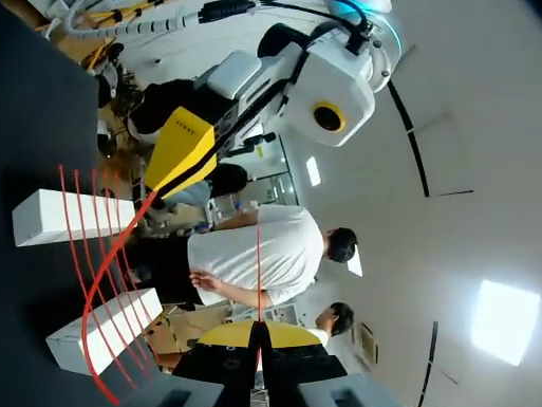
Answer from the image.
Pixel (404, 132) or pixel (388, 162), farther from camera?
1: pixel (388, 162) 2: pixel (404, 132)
1
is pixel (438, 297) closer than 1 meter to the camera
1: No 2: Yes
1
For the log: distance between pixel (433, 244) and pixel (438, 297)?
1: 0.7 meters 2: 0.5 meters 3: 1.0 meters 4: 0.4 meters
2
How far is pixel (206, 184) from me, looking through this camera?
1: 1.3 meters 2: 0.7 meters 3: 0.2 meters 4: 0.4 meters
1
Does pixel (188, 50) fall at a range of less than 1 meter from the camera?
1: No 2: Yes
1
